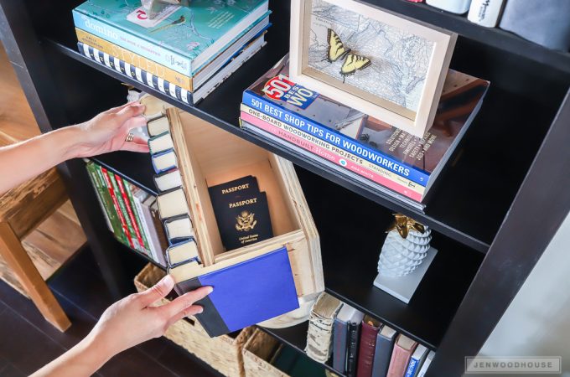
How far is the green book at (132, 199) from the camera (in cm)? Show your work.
Edges: (125, 180), (151, 255)
True size ≈ 21.1 cm
Apparent size = √((151 - 125)² + (255 - 180)²) = 79 px
Focal length ≈ 550 px
Distance from the camera = focal length × true size / apparent size = 550 × 21.1 / 79 = 146.9 cm
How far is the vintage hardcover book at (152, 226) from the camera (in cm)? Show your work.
Edges: (146, 198), (165, 267)
True size ≈ 19.0 cm
Apparent size = √((165 - 146)² + (267 - 198)²) = 72 px
Distance from the camera = focal length × true size / apparent size = 550 × 19.0 / 72 = 145.1 cm
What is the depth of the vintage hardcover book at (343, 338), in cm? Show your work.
Edges: (347, 304), (336, 371)
True size ≈ 15.8 cm
Apparent size = √((347 - 336)² + (371 - 304)²) = 68 px
Distance from the camera = focal length × true size / apparent size = 550 × 15.8 / 68 = 127.8 cm
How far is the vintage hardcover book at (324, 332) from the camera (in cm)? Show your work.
Edges: (329, 294), (314, 360)
True size ≈ 15.9 cm
Apparent size = √((329 - 314)² + (360 - 294)²) = 68 px
Distance from the camera = focal length × true size / apparent size = 550 × 15.9 / 68 = 128.6 cm
